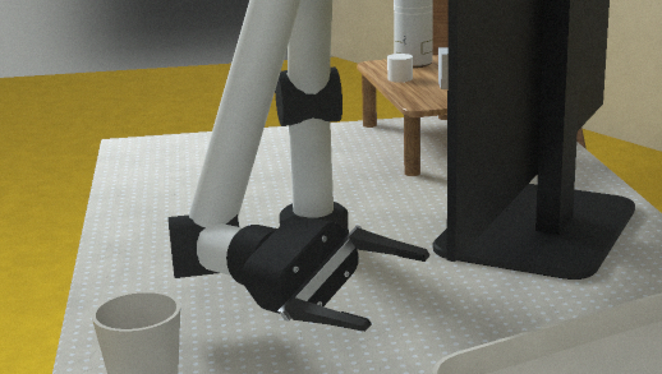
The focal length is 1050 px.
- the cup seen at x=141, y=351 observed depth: 76.9 cm.
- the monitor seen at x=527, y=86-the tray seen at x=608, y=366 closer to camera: The tray.
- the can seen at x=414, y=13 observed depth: 140.7 cm.
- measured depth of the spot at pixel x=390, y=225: 114.2 cm.
